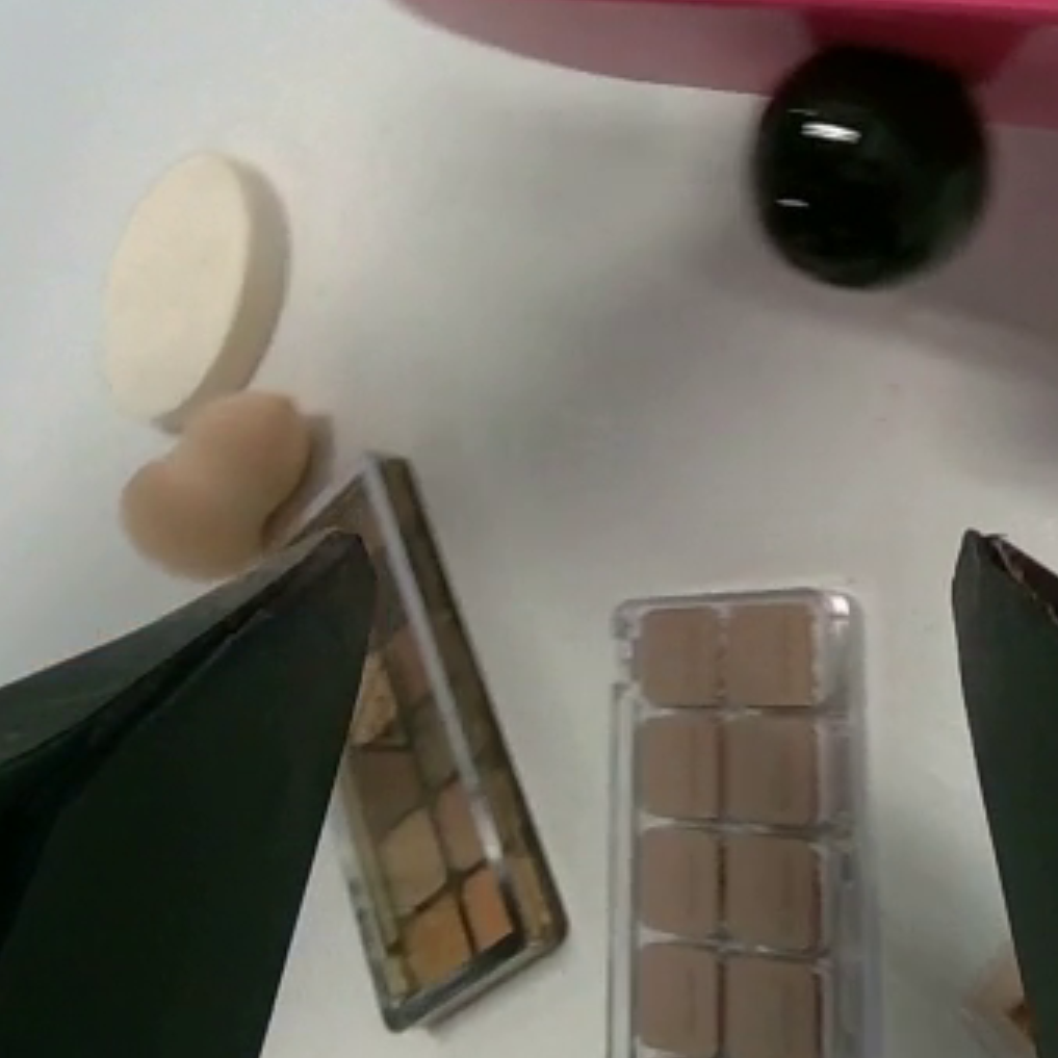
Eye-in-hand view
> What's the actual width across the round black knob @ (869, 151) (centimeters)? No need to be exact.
About 3 cm, judging by the image.
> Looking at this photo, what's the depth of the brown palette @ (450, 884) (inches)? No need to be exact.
Its depth is about 11 in.
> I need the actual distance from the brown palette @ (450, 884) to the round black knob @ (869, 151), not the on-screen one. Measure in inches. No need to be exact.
About 8 in apart.
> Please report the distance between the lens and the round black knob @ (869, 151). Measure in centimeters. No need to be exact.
Roughly 14 cm from the viewpoint.
